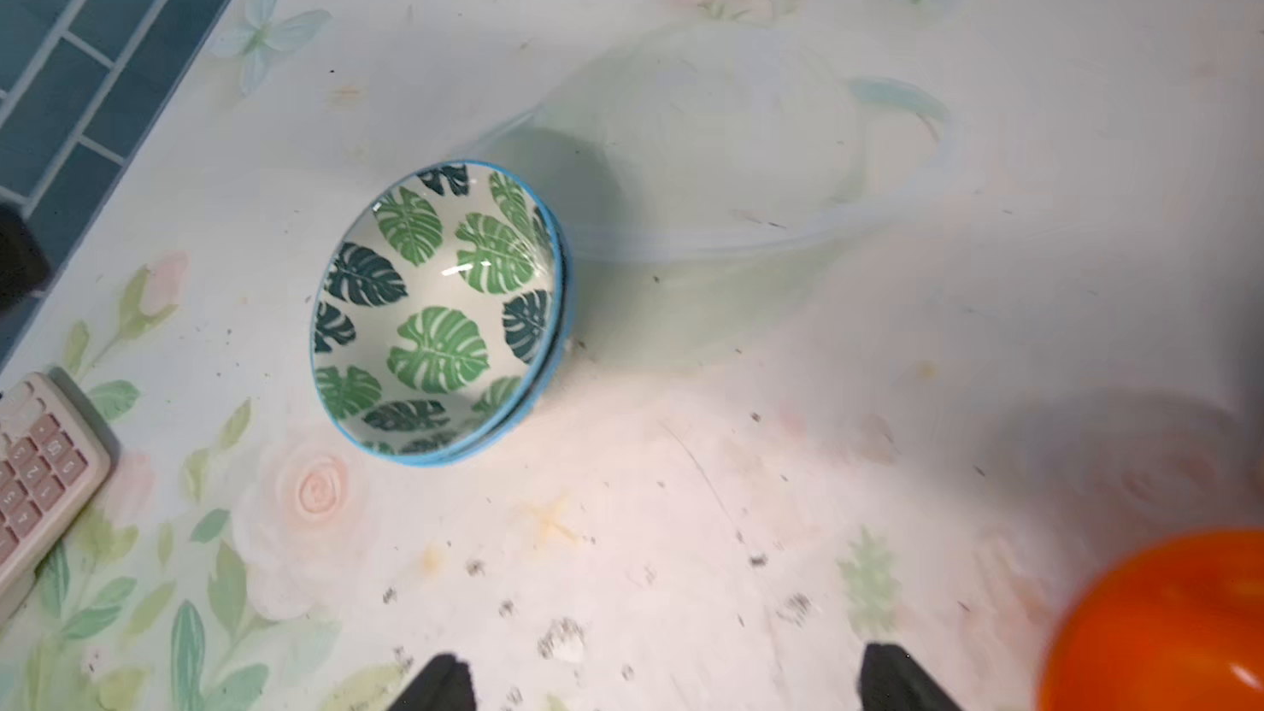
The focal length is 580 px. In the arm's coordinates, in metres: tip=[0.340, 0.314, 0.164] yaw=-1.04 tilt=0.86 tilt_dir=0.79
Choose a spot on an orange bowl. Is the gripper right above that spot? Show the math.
Orange bowl: pixel (1260, 681)
Going straight down, the gripper lands at: (757, 608)
Error right in the picture ≈ 0.157 m
Error up in the picture ≈ -0.017 m
Picture right, in the arm's axes = (cos(yaw), sin(yaw)) = (cos(-1.04), sin(-1.04)) = (0.506, -0.862)
Picture up, in the arm's axes = (-sin(yaw), cos(yaw)) = (0.862, 0.506)
Move = error right * picture right + error up * picture up = 0.157 * (0.506, -0.862) + (-0.017) * (0.862, 0.506) = (0.065, -0.144) m
New position = tip + move = (0.340, 0.314) + (0.065, -0.144) = (0.405, 0.170) m
Length of the move = sqrt(0.065^2 + (-0.144)^2) = 0.158 m
Lined up (within 0.02 m)? 0.158 >= 0.02, so no
